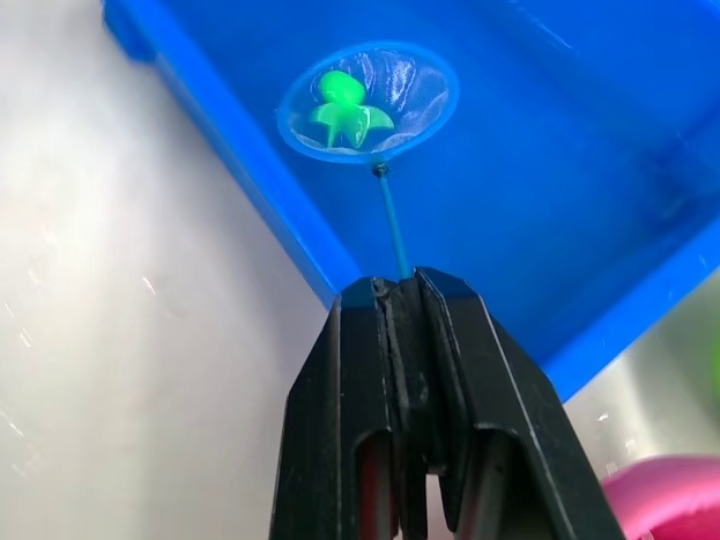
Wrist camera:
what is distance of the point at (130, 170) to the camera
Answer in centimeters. 25.4 cm from the camera.
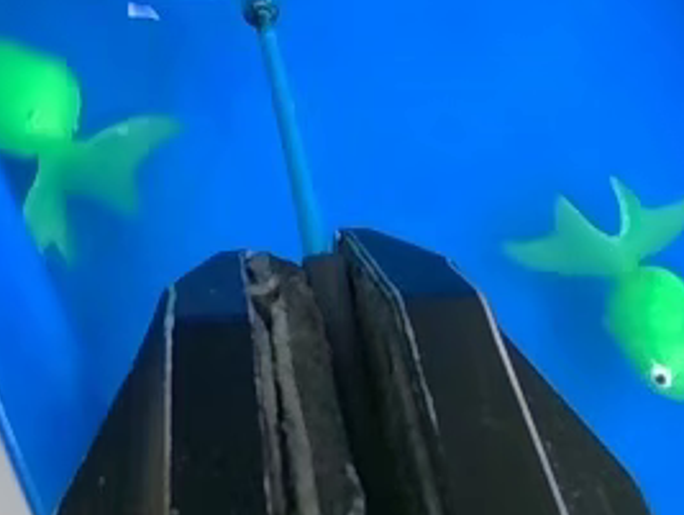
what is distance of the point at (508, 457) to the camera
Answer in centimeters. 6.4 cm from the camera.
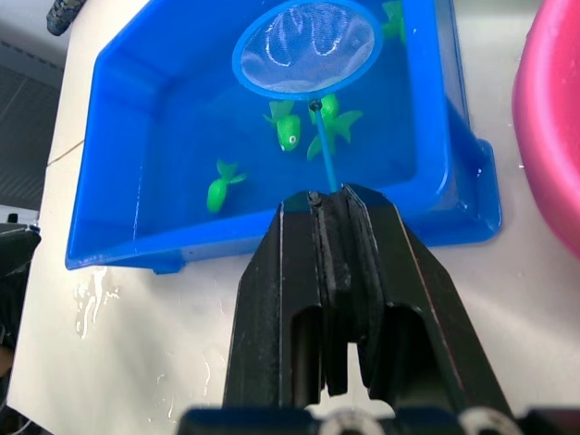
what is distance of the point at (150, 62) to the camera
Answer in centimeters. 33.0 cm from the camera.
